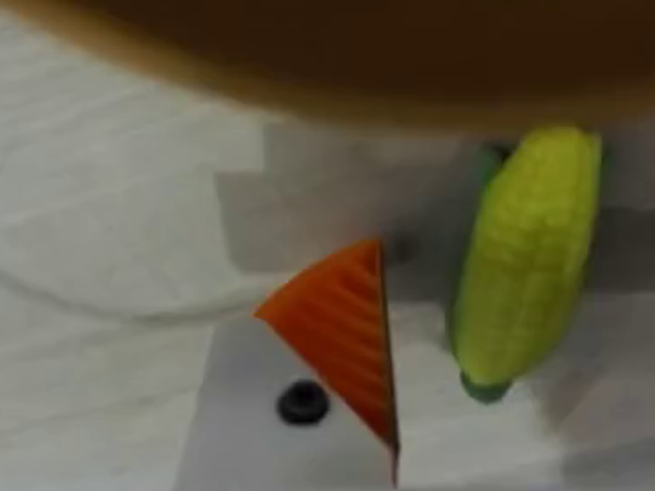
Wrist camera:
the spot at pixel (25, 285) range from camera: 17.1 cm.
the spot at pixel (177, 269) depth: 16.6 cm.
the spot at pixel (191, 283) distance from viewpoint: 17.0 cm.
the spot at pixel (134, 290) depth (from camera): 17.1 cm.
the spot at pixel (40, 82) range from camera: 13.8 cm.
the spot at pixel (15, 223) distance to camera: 15.8 cm.
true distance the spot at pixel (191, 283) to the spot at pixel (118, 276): 1.8 cm.
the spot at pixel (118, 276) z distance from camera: 16.8 cm.
